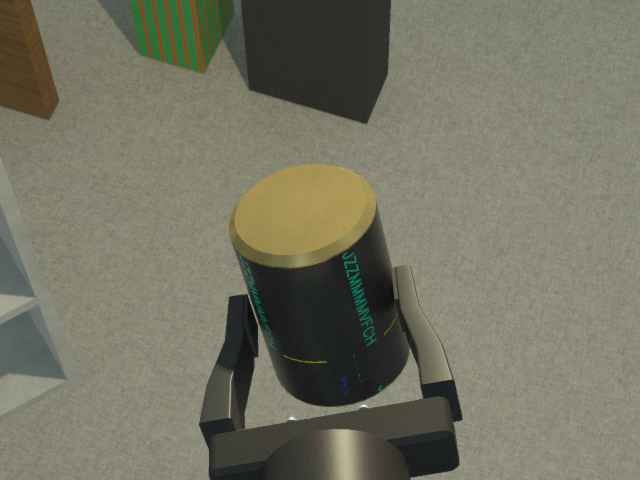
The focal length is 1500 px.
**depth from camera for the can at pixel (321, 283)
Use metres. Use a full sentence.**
Looking through the camera, the can at pixel (321, 283) is about 0.72 metres away.

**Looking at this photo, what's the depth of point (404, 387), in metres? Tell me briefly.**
The range from the camera to point (404, 387) is 2.02 metres.

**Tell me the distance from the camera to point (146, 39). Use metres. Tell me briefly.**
Judging by eye, point (146, 39) is 2.25 metres from the camera.

